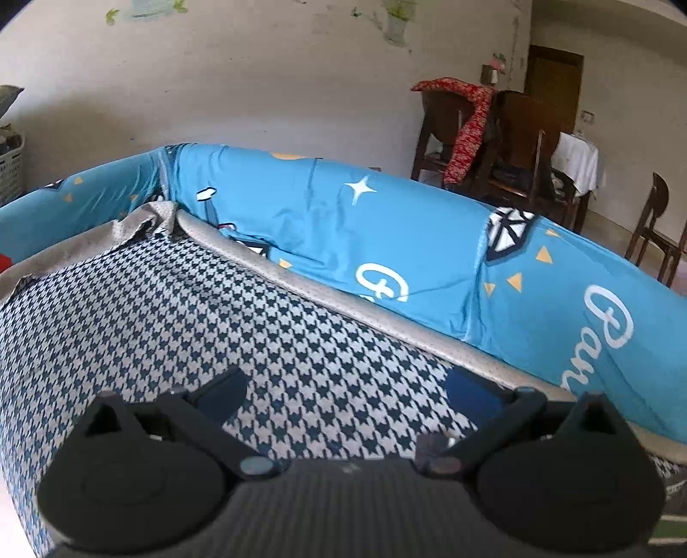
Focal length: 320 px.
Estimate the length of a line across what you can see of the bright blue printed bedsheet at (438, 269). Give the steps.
Actual span ~ 17.2 cm
Edge pixels: (416, 321), (470, 199)
Span in pixels = sqrt((470 - 416)**2 + (321 - 199)**2) = 133 px
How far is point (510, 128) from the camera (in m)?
1.120
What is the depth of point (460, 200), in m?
0.376
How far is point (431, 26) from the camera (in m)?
1.352
